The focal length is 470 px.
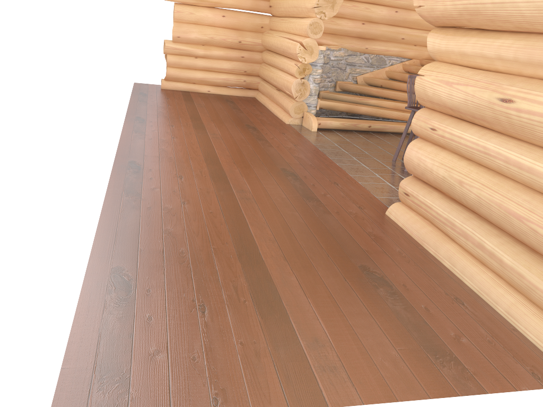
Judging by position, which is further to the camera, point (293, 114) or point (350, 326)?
point (293, 114)

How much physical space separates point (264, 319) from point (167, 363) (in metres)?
0.72

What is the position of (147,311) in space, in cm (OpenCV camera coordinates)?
(-78, 68, 296)

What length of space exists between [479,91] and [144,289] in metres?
3.03

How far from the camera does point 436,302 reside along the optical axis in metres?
3.49

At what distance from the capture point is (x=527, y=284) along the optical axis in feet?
10.8

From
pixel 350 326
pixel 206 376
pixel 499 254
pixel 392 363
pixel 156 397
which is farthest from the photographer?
pixel 499 254

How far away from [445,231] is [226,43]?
8.51 meters

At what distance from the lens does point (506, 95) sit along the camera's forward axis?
11.6 feet

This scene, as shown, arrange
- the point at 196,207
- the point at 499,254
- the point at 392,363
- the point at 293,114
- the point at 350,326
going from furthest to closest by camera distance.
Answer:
the point at 293,114 > the point at 196,207 > the point at 499,254 > the point at 350,326 > the point at 392,363

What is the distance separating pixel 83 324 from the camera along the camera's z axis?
277 cm

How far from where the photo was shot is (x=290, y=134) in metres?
8.35

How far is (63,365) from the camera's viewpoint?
2435 mm

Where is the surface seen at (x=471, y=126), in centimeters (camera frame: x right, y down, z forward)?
(172, -66, 405)

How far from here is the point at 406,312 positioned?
331 centimetres

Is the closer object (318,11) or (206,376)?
(206,376)

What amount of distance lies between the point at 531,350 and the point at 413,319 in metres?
0.75

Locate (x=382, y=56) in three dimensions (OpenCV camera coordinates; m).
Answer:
(2.48, -3.28, 10.48)

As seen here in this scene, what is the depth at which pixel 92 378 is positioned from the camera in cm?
238

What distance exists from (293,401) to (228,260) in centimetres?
150

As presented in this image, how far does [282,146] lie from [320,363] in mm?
5080

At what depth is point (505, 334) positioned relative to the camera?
10.5ft

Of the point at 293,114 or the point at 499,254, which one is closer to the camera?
the point at 499,254
